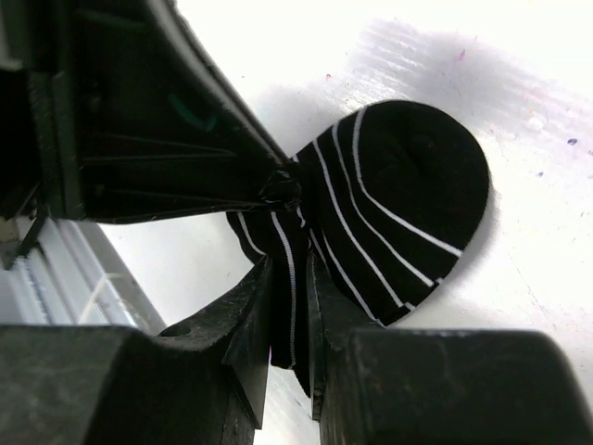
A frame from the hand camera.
In this picture, how far from the camera is point (472, 137)?
around 0.128 m
Say whether point (481, 75) is located less than 0.2 m from the camera that shot this. Answer yes or no.
yes
Could you figure out which of point (62, 264) and point (328, 221) is farther away?
point (62, 264)
Please estimate how far point (220, 340) lies from point (489, 324).
around 0.092 m
